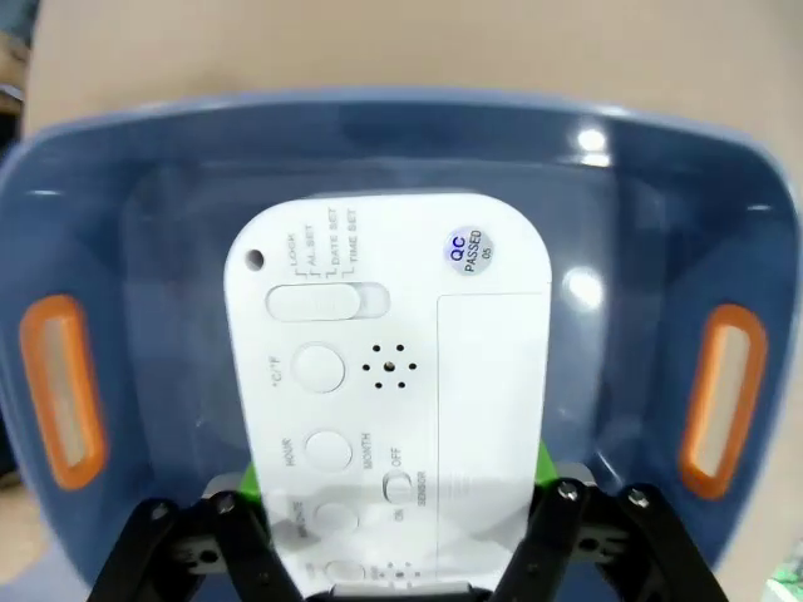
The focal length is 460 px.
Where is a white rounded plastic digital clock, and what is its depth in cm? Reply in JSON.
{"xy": [389, 314], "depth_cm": 9.3}
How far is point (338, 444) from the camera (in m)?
0.10
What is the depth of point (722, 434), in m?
0.15
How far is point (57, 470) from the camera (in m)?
0.14
